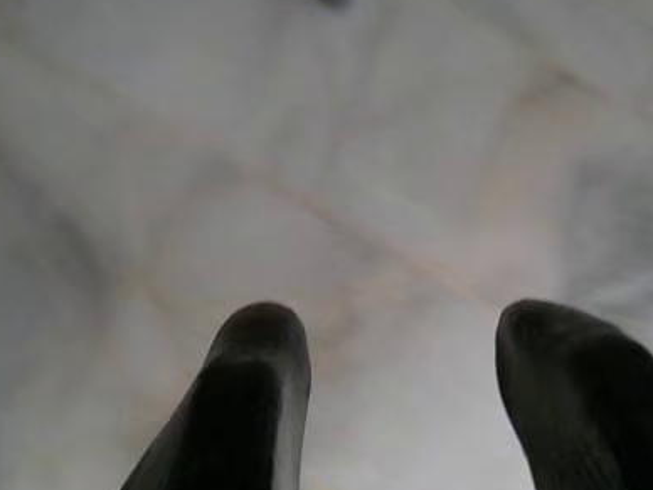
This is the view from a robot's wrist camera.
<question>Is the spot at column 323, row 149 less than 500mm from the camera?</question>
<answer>no</answer>
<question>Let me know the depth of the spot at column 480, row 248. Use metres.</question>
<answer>0.672m</answer>
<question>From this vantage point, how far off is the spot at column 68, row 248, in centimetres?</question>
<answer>65.6cm</answer>
